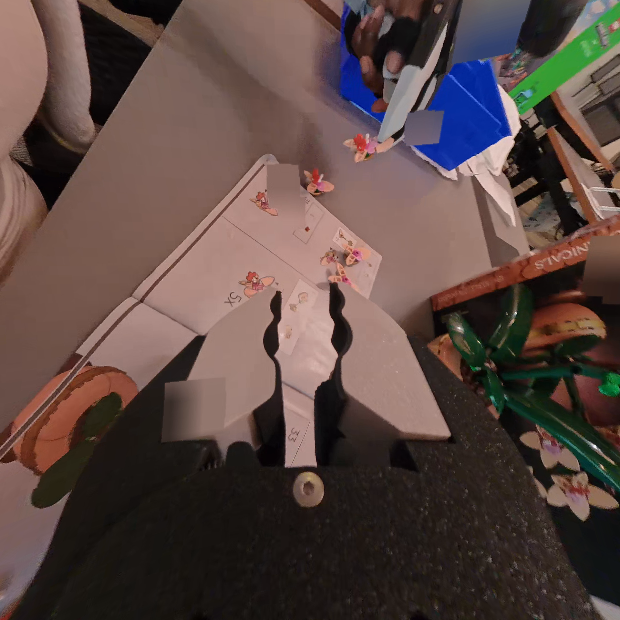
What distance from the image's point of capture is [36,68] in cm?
14.7

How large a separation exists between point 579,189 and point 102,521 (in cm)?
215.8

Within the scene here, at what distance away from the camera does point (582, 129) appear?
1.711m

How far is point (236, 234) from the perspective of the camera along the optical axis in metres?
0.232

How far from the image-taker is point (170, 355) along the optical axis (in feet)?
0.580

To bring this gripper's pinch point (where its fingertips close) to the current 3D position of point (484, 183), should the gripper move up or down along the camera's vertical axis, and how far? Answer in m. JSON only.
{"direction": "up", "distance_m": 0.269}

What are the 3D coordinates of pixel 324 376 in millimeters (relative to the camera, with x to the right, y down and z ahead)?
(13, 59, 230)

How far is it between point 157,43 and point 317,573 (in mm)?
405

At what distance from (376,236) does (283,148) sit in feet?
0.500

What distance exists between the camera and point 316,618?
3.6 cm

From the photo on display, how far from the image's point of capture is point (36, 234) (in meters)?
0.162

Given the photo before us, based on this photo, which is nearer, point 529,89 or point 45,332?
point 45,332

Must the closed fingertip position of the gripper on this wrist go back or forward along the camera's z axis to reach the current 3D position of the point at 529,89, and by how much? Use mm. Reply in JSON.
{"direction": "forward", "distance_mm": 516}

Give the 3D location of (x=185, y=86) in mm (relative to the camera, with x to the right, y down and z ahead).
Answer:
(-123, -222, 258)

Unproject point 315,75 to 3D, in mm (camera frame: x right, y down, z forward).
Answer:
(9, -348, 386)

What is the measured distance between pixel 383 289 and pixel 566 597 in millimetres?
281

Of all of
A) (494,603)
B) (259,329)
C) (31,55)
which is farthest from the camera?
(31,55)

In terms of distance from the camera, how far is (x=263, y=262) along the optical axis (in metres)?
0.237

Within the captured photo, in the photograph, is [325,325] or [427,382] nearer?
[427,382]

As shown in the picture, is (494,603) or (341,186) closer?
(494,603)

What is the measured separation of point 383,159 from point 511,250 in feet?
1.186

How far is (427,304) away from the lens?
342 mm

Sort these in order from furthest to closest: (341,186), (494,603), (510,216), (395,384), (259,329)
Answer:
(510,216), (341,186), (259,329), (395,384), (494,603)

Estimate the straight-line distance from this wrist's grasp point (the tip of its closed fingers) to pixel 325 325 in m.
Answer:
0.110

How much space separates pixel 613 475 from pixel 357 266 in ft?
0.800

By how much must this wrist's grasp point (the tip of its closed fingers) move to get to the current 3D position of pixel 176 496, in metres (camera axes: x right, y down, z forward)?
(-0.023, 0.045, -0.095)

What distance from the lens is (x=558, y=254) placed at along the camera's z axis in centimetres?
24.1
